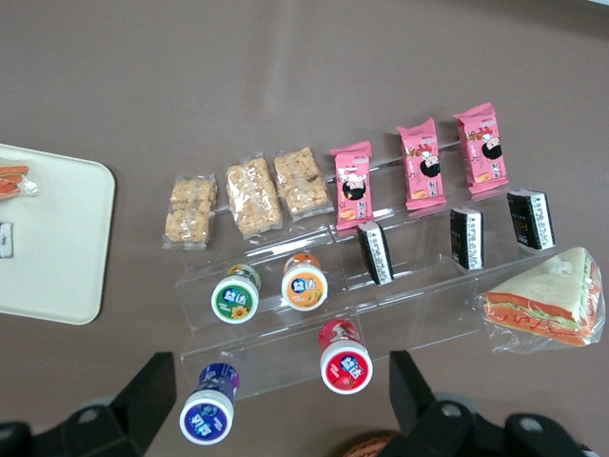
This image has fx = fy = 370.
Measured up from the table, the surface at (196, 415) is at 23.0cm.
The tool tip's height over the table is 44.2cm.
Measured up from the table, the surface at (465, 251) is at 13.6cm.
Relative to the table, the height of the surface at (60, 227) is 0.0cm.
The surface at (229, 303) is 16.6cm above the table.
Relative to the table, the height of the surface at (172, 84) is 0.0cm.
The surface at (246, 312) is 16.6cm above the table.
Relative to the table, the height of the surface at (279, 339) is 4.2cm.
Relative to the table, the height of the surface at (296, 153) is 2.2cm.
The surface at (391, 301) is 3.3cm above the table.
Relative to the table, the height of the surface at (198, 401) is 22.9cm.
